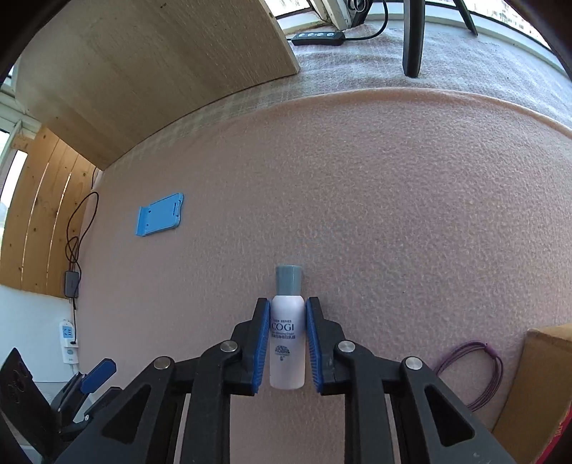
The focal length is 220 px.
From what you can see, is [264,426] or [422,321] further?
[264,426]

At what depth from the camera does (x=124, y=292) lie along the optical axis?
0.22 m

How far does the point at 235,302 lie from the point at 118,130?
0.39 metres

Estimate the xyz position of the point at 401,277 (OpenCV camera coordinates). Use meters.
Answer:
(0.062, 0.016, 0.108)

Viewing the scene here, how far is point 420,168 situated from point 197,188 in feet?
0.61

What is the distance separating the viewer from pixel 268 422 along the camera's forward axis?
4.74 inches

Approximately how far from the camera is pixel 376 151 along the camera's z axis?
0.414 ft

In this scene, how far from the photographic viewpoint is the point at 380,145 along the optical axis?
4.95 inches

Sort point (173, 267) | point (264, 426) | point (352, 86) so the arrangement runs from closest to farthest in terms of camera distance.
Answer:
point (264, 426), point (352, 86), point (173, 267)

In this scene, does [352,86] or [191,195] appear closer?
[352,86]

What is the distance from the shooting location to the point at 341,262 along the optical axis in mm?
124

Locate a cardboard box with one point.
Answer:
[536, 386]

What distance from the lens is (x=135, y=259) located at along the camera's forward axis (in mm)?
222

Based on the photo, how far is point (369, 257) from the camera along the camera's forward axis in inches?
4.62

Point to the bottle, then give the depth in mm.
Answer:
[287, 343], 110 mm

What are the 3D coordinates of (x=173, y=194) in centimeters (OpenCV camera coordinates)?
(-11.5, -5.5, 19.9)

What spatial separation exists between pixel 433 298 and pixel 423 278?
13mm

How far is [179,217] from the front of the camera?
0.630ft

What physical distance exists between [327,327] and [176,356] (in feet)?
0.51

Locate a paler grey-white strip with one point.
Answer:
[465, 61]
